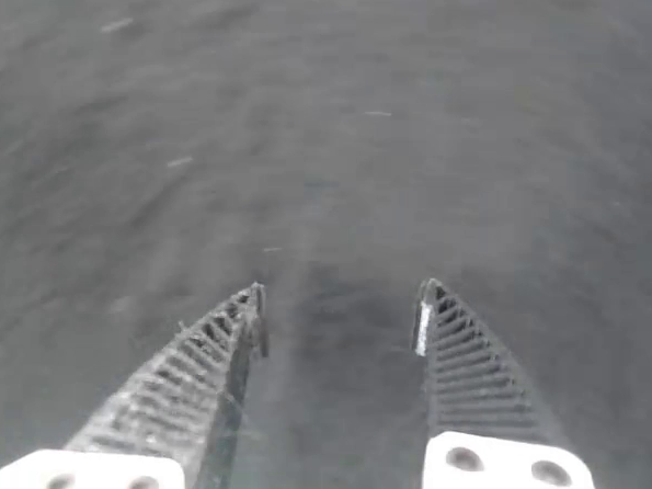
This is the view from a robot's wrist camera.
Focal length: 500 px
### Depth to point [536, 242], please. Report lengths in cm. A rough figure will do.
The camera is 14 centimetres from point [536, 242].

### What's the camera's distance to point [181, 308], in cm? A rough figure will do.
Depth: 14 centimetres.

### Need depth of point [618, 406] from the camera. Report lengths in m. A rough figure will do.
That's 0.14 metres.

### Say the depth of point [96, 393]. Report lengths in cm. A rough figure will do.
I'd estimate 14 centimetres.

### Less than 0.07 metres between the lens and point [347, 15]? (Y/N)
N.

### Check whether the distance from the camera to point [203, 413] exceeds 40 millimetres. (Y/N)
Y.

